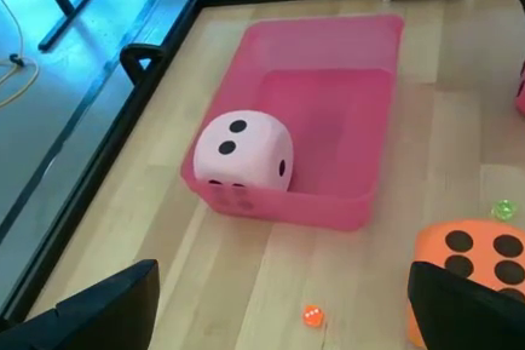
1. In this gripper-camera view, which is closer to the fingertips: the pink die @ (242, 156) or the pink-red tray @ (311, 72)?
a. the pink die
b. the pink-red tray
a
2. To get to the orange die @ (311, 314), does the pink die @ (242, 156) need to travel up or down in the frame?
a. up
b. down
b
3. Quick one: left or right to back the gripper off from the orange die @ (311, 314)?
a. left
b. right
a
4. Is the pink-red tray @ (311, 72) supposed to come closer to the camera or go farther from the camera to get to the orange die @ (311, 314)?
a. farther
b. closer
b
